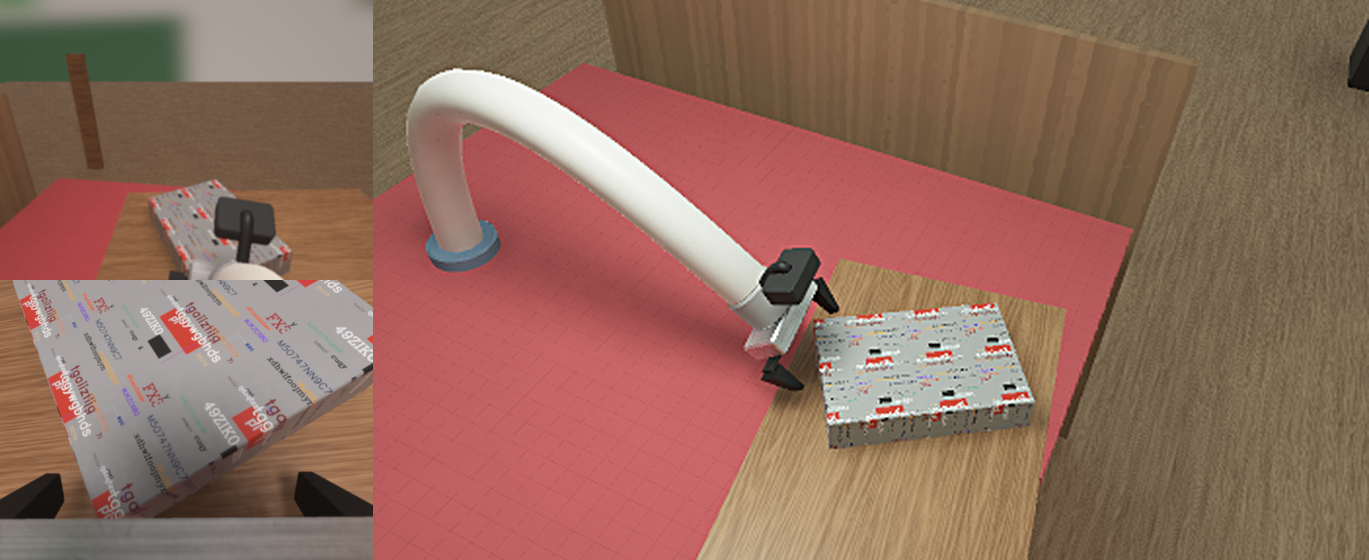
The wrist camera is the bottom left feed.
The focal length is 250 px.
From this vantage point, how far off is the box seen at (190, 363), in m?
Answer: 0.122 m
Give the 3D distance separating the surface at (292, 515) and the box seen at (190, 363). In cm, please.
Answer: 9.5 cm
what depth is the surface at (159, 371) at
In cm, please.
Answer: 12.3 cm
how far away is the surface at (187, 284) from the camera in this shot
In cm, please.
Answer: 14.2 cm
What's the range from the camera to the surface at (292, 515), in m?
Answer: 0.134 m
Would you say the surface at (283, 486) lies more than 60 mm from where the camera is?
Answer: Yes
